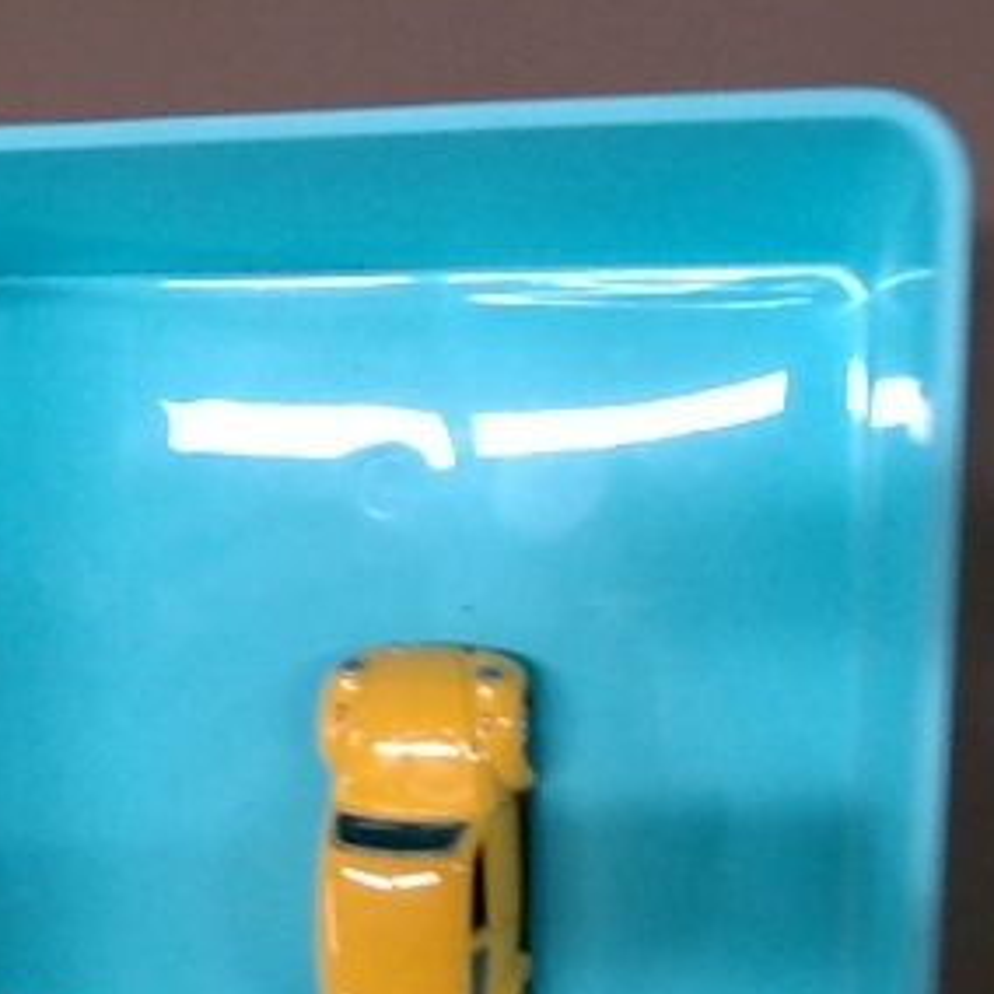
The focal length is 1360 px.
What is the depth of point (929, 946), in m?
0.23
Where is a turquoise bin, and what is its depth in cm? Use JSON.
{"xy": [12, 453], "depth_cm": 33.6}
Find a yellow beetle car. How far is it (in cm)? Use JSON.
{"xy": [425, 726], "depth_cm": 29.5}
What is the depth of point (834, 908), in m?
0.31
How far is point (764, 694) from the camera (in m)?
0.31
